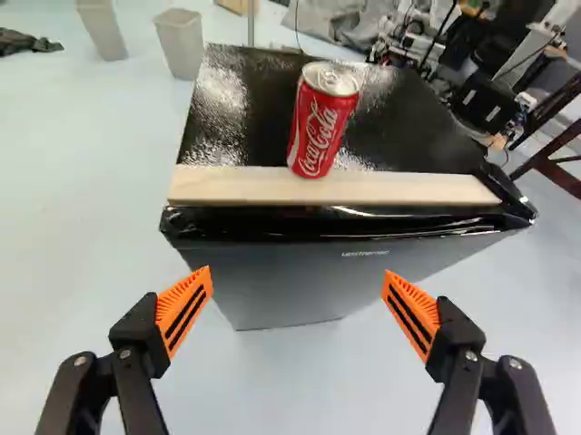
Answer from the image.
I'm wondering how far the black fridge @ 300,271 is from the red can @ 322,123.
~0.22 m.
I'm wondering how far the pale wooden strip @ 236,183 is from the surface at 125,96.
~1.89 m.
I'm wondering how far the surface at 242,355 is from the surface at 379,407.
~0.55 m.
I'm wondering how far the surface at 389,119 is from the surface at 230,352.
~0.88 m.
I'm wondering how far the surface at 509,370 is from the surface at 163,104.
~1.99 m.
